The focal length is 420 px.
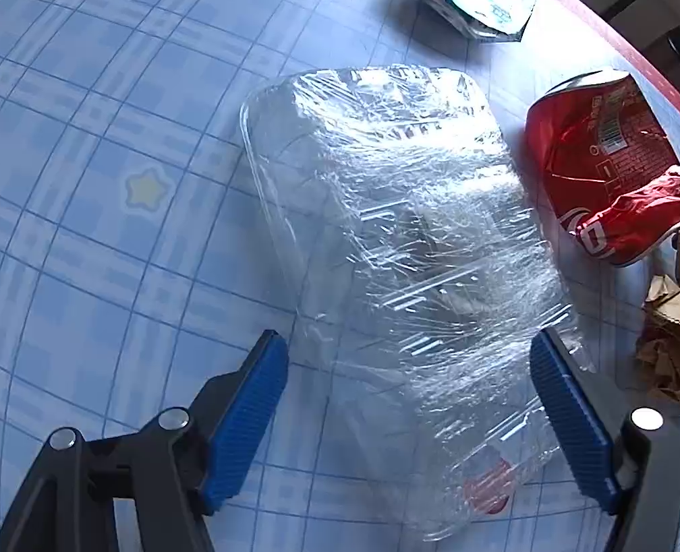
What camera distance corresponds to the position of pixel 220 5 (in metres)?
0.15

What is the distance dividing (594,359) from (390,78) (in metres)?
0.17

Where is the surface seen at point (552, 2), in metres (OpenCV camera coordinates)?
(0.174, -0.233, 0.263)

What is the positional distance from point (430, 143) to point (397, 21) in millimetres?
96

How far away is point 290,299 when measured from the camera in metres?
0.14

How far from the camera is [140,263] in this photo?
0.400 ft

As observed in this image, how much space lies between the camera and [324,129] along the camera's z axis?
12.8 centimetres

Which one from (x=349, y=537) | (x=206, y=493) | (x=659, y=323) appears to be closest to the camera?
(x=206, y=493)

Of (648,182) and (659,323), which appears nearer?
(659,323)

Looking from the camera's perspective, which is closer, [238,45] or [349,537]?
[349,537]

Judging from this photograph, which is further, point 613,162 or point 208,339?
point 613,162

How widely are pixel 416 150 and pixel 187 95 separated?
0.09 metres

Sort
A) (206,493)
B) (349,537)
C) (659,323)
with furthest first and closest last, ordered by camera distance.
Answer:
(659,323) → (349,537) → (206,493)

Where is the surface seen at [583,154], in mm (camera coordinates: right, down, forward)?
(120, -60, 174)

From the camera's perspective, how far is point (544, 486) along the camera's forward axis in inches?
5.97

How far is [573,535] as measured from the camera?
150mm

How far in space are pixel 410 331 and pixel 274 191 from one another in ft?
0.21

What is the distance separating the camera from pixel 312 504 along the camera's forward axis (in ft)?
0.40

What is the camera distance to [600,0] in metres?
0.90

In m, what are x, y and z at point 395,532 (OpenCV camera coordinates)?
(0.016, 0.092, 0.127)

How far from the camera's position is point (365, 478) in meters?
0.13

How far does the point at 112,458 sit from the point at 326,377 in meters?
0.08

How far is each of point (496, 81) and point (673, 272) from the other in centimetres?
19.0
